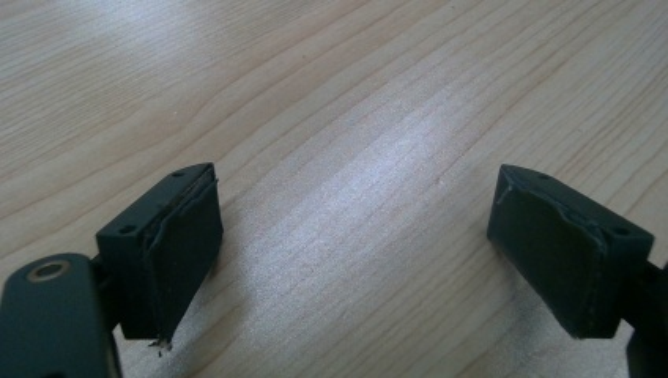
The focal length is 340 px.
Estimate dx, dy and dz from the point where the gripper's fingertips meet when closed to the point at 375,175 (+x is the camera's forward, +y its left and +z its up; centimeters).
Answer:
(0.0, -0.4, 0.6)

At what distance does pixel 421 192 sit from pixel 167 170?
0.082 metres

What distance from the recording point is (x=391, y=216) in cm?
10.6

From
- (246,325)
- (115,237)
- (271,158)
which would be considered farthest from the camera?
(271,158)

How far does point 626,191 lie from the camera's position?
111 millimetres

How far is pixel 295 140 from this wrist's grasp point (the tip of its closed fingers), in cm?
3.0

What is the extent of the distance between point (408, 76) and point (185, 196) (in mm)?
93

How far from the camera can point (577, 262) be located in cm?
6.1

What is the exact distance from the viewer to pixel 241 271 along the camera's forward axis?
0.098m

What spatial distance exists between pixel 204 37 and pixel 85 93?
4.8 centimetres

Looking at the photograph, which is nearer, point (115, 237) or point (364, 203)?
point (115, 237)

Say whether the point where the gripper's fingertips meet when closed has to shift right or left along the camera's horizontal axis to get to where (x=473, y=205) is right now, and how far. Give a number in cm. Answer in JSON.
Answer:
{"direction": "right", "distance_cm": 3.4}

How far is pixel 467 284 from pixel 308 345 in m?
0.048

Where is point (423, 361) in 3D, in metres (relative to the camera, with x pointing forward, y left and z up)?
(0.090, -0.023, -0.045)

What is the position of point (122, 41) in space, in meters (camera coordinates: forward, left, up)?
(0.134, 0.084, 0.058)

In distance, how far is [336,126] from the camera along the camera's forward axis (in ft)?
0.392

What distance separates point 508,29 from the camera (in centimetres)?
14.1

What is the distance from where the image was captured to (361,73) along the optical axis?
0.425 feet

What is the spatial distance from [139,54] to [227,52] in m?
0.034

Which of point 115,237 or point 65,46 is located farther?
point 65,46

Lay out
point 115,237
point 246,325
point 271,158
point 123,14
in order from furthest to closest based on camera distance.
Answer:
point 123,14 → point 271,158 → point 246,325 → point 115,237

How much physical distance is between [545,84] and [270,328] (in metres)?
0.130

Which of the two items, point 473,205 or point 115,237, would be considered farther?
point 473,205

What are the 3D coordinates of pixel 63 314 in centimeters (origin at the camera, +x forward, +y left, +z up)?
(5.2, 4.2, -1.9)

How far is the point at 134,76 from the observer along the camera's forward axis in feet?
0.415

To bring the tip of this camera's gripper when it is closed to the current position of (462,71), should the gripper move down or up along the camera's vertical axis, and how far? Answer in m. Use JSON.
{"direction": "up", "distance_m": 0.047}

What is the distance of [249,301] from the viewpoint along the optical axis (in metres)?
0.095
